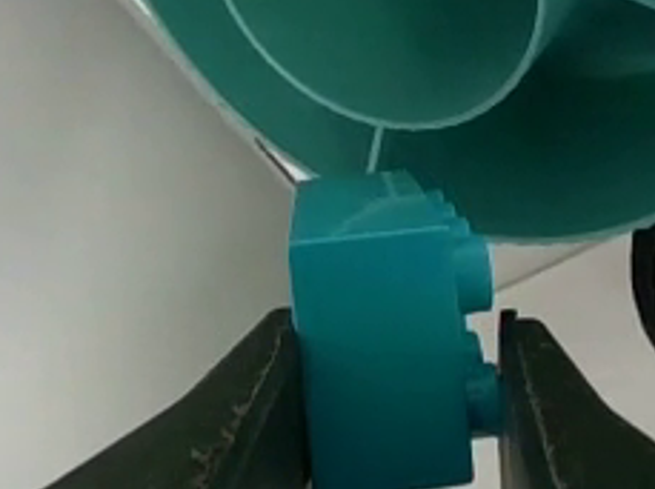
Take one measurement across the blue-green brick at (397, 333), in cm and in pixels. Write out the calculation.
Actual size ≈ 2.0 cm
Opposite edges: (300, 342), (468, 328)
Size in the image = √((468 - 300)² + (342 - 328)²) = 169 px
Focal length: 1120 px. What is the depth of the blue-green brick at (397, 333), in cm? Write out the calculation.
Depth = focal length · actual size / size in the image = 1120 · 2.0 / 169 = 13.3 cm
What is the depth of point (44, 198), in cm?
43.2
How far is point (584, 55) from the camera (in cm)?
26.8
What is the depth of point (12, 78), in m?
0.437
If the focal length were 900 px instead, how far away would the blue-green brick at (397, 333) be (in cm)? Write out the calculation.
Depth = focal length · actual size / size in the image = 900 · 2.0 / 169 = 10.7 cm
